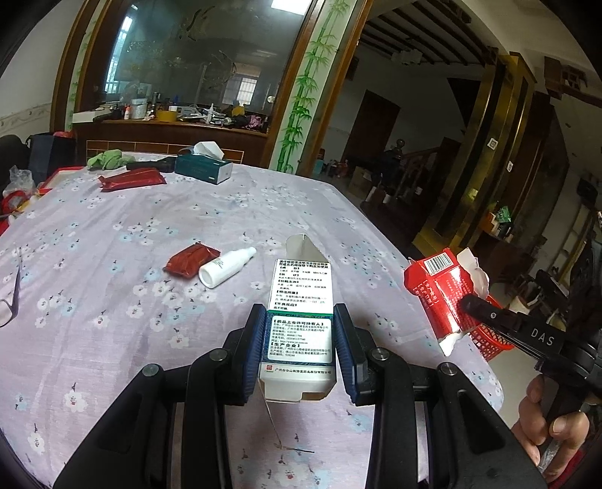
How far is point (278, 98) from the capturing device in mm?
1006

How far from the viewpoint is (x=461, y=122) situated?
3541 mm

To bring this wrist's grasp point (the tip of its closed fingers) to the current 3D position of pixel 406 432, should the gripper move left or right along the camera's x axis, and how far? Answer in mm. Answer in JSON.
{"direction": "right", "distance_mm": 29}

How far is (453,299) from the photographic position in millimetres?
169

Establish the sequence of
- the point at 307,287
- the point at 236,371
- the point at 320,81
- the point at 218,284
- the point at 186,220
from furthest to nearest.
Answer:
1. the point at 320,81
2. the point at 186,220
3. the point at 218,284
4. the point at 307,287
5. the point at 236,371

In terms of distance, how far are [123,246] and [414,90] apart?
19.220 ft

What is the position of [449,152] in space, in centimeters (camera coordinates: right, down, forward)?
(233.5, -153.9, 283.5)

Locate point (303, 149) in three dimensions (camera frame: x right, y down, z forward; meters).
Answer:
(0.025, -0.616, 1.315)

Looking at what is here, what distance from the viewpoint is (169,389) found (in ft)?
0.203

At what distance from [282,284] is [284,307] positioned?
0.048 feet

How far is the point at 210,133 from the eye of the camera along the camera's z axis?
978 mm

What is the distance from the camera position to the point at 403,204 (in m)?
3.152

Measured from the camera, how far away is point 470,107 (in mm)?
2865

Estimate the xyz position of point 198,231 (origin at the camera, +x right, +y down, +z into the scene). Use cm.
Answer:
(-17.3, -3.3, 36.8)

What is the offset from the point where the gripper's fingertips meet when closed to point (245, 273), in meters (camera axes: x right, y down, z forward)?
(-0.076, -0.002, 0.187)

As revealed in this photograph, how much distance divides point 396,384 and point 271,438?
0.475ft

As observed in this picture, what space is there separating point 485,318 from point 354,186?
3.917 metres

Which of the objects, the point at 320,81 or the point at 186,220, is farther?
the point at 320,81

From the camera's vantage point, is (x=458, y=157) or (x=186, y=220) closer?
(x=186, y=220)

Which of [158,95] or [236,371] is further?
[158,95]

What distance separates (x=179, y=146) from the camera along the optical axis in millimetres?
958

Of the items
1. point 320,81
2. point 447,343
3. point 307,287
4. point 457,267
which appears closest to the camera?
point 307,287

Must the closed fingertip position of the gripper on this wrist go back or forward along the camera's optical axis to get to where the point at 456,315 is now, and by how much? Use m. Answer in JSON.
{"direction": "forward", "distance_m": 0.031}

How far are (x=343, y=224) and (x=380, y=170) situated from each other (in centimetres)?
298.2

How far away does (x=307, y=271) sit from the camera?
133 mm

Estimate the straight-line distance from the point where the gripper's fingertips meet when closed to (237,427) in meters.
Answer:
0.121

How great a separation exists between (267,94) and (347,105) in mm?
3899
